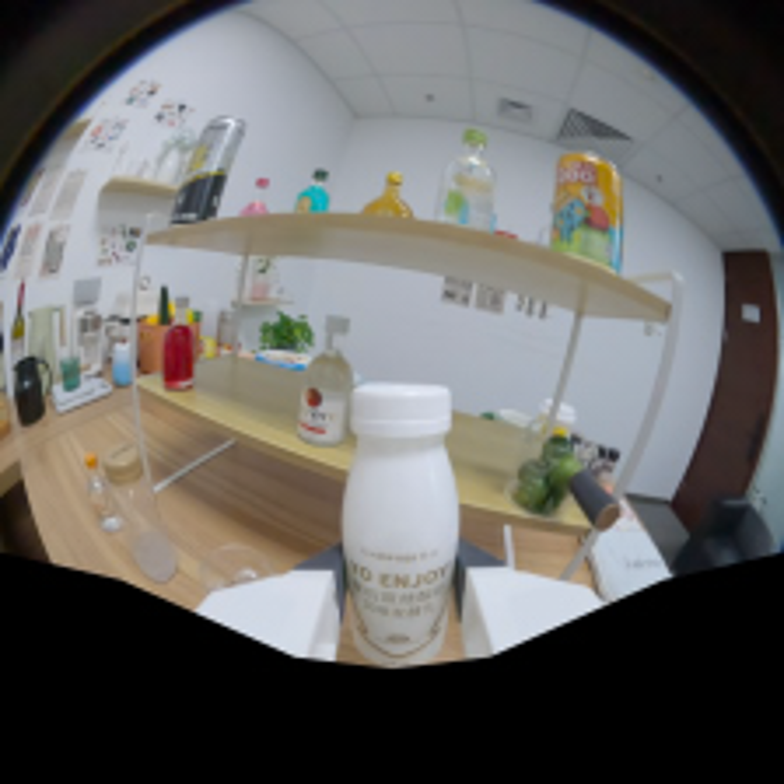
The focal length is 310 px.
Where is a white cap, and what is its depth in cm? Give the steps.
Position in the image: (376, 411)
Endpoints: (351, 409), (449, 409)
Apparent span = 449 - 351 = 98 px
Real span ≈ 3.3 cm
Distance = focal length · real span / apparent span = 310 · 3.3 / 98 = 10.4 cm
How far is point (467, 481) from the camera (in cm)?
22.3
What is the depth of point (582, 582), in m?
0.292
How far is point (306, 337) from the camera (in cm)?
149.6
